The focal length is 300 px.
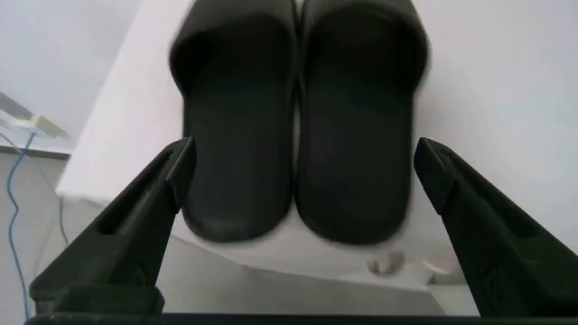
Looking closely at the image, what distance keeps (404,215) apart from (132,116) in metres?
0.212

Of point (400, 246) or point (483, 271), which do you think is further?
point (400, 246)

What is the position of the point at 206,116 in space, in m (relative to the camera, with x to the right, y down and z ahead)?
(-0.058, -0.032, 0.210)

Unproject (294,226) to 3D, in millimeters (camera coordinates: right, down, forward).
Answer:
(5, 41, 190)

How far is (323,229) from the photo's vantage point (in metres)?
0.185

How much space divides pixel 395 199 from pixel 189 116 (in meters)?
0.150

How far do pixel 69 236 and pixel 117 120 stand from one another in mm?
900

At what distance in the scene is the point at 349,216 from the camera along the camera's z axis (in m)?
0.186

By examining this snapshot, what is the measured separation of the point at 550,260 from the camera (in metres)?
0.070

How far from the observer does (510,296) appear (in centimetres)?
7.5

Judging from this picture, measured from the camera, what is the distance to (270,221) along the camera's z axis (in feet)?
0.613

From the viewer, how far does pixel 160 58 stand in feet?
0.830

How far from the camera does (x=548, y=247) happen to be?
0.073 meters

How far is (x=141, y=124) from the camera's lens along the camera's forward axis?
22.9cm

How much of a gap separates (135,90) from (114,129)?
3.7cm

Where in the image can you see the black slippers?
[240,117]

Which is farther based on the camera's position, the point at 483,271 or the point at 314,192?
the point at 314,192
